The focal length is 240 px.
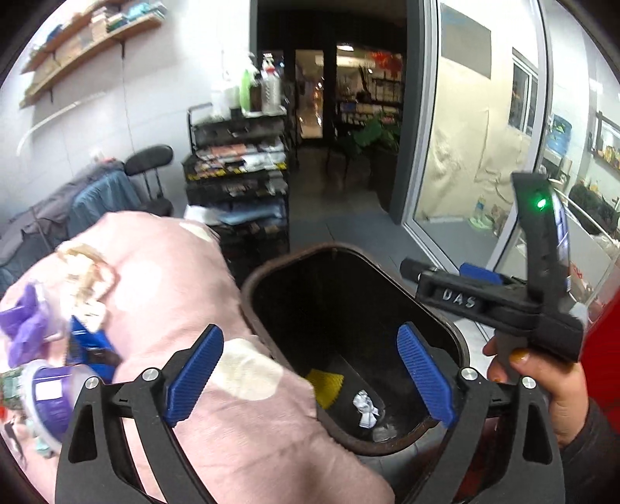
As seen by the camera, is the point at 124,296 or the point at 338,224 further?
the point at 338,224

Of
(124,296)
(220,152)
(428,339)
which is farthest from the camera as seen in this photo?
(220,152)

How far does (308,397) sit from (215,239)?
360 millimetres

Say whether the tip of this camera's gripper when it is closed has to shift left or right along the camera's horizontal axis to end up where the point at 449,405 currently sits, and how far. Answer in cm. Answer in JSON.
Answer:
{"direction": "right", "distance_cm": 4.4}

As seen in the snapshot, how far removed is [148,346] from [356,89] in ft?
14.57

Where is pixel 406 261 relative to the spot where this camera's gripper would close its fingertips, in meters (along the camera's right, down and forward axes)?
(0.082, -0.034, 0.064)

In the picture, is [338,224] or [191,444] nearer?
[191,444]

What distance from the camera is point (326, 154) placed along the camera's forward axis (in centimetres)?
336.6

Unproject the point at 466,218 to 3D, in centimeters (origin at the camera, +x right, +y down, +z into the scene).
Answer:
(130.2, -35.5, 167.0)

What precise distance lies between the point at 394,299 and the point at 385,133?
204.7 centimetres

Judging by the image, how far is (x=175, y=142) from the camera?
1.02 meters

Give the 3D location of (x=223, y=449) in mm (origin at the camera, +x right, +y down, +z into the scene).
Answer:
(-57, 123, 110)

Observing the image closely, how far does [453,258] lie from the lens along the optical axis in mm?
1246

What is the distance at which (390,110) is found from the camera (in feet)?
11.48

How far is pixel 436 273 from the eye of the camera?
14.0cm

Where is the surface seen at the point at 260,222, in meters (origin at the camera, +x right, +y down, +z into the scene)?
(-0.167, -0.126, 0.776)

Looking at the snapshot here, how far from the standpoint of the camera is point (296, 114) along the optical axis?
9.174 feet

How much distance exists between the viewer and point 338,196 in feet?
6.95

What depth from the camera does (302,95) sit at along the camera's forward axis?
3.32 metres

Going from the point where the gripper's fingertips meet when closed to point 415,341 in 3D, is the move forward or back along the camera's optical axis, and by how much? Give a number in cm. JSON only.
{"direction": "back", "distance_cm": 4.2}

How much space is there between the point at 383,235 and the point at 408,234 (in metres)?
0.19

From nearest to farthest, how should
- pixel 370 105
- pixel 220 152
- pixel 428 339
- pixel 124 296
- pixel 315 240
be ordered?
pixel 124 296 < pixel 428 339 < pixel 220 152 < pixel 315 240 < pixel 370 105

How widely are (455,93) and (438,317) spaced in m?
1.54

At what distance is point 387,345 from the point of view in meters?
0.39

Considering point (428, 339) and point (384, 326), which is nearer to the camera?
point (428, 339)

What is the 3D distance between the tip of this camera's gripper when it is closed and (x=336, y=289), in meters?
0.30

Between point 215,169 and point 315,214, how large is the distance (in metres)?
1.25
